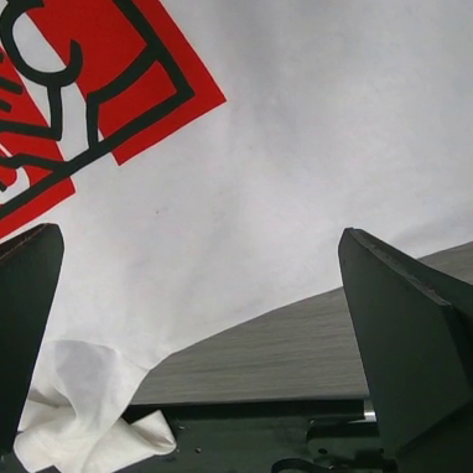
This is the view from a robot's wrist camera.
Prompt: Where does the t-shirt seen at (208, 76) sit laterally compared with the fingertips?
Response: About 0.3 cm to the right.

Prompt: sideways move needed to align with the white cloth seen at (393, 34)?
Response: About 7.6 cm to the right, I think.

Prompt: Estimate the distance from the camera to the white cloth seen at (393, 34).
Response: The white cloth seen at (393, 34) sits about 19.1 cm away.

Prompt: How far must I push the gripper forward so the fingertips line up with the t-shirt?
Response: 9.0 cm or so.

